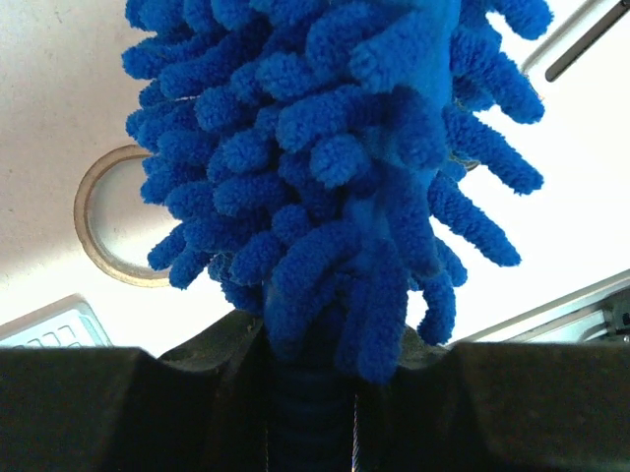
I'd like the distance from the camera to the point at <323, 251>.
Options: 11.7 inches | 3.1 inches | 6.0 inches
3.1 inches
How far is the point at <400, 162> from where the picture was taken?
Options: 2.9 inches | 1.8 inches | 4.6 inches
2.9 inches
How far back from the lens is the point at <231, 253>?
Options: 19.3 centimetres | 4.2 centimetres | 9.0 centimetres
9.0 centimetres
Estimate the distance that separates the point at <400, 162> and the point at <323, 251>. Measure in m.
0.023 metres
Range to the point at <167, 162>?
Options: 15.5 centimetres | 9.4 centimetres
9.4 centimetres
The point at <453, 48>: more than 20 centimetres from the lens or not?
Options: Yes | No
No
